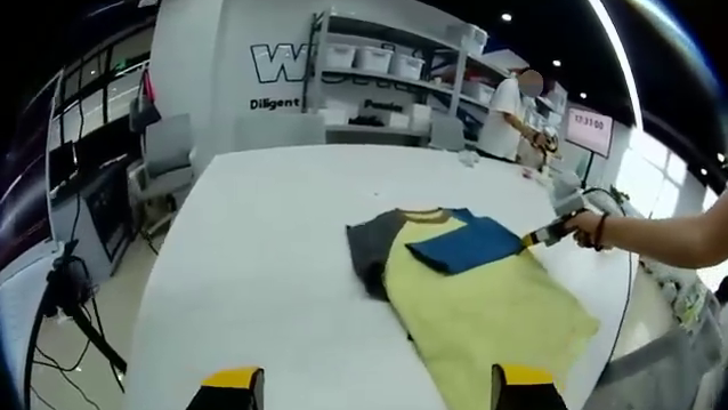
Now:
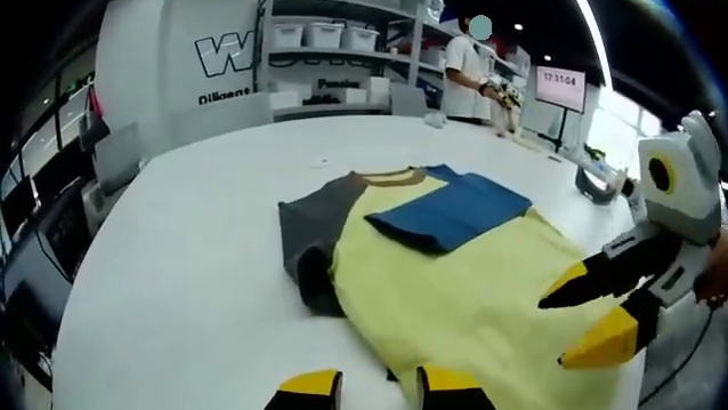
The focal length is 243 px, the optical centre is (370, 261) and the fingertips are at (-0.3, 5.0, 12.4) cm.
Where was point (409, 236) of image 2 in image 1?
[431, 261]
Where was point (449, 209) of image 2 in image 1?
[461, 244]
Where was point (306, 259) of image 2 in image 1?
[370, 269]
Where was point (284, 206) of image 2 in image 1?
[350, 228]
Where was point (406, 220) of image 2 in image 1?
[431, 250]
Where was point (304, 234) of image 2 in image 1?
[365, 251]
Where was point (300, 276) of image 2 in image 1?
[366, 279]
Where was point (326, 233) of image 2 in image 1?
[381, 252]
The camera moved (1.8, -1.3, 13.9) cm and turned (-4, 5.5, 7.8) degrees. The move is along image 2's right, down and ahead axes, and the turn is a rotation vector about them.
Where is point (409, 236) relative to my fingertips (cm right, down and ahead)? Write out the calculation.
Match in image 1: (431, 261)
Lens distortion: small
With the camera's turn undone = (431, 261) rotated by (4, -5.5, -7.8) degrees = (405, 238)
Shift in x = 405 - 409 = -4 px, too small to triangulate
Estimated depth ≈ 23.7 cm
Right of the camera = (x - centre x) × depth / focal length = (409 - 370) × 23.7 / 243 = 3.8 cm
Down from the camera = (y - centre y) × depth / focal length = (236 - 261) × 23.7 / 243 = -2.4 cm
From the fingertips = (right, down, depth) - fingertips = (3.8, -2.4, 23.7) - (-0.3, 5.0, 12.4) = (4.1, -7.4, 11.3) cm
Between the fingers? no
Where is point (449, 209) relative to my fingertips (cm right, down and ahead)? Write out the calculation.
Match in image 1: (461, 244)
Lens distortion: too large to triangulate
Estimated depth ≈ 29.6 cm
Right of the camera ≈ 10.1 cm
Down from the camera ≈ -6.7 cm
From the fingertips = (right, down, depth) - fingertips = (10.1, -6.7, 29.6) - (-0.3, 5.0, 12.4) = (10.4, -11.7, 17.2) cm
Between the fingers? no
